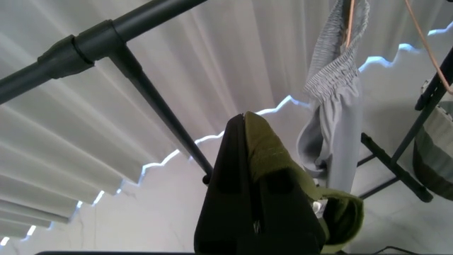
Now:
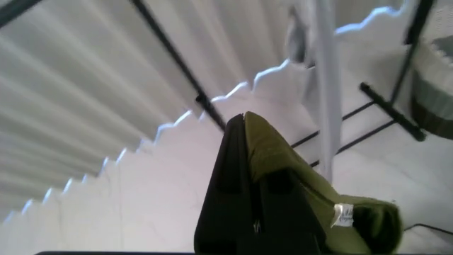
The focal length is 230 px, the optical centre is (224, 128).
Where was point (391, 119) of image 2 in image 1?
[393, 176]
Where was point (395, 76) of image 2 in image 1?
[394, 129]
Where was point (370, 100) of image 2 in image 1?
[371, 153]
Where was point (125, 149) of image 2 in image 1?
[103, 192]
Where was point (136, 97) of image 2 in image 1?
[121, 138]
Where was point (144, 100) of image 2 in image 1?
[129, 141]
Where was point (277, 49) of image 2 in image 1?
[274, 92]
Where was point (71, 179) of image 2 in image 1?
[34, 226]
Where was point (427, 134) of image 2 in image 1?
[432, 194]
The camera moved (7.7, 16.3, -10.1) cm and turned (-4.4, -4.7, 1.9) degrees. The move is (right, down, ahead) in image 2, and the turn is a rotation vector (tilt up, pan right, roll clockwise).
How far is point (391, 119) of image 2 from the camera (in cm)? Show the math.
Match in image 1: (393, 176)
Lens distortion: small
Corrected for the turn = (393, 176) rotated by (4.4, 4.7, -1.9) degrees = (423, 154)
Shift in y = 154 - 119 = 35 px
Pixels from centre = 154 - 128 = 26 px
Depth = (focal length × move down - pixels from centre × move ahead) / shift = (230 × 16.3 - 26 × (-10.1)) / 35 = (3749 - (-262.6)) / 35 = 4011.6 / 35 = 114.6 cm
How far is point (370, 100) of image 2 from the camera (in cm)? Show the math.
Match in image 1: (371, 153)
Lens distortion: small
Corrected for the turn = (371, 153) rotated by (4.4, 4.7, -1.9) degrees = (399, 131)
Shift in y = 131 - 100 = 31 px
Pixels from centre = 131 - 128 = 3 px
Depth = (focal length × move down - pixels from centre × move ahead) / shift = (230 × 16.3 - 3 × (-10.1)) / 31 = (3749 - (-30.3)) / 31 = 3779.3 / 31 = 121.9 cm
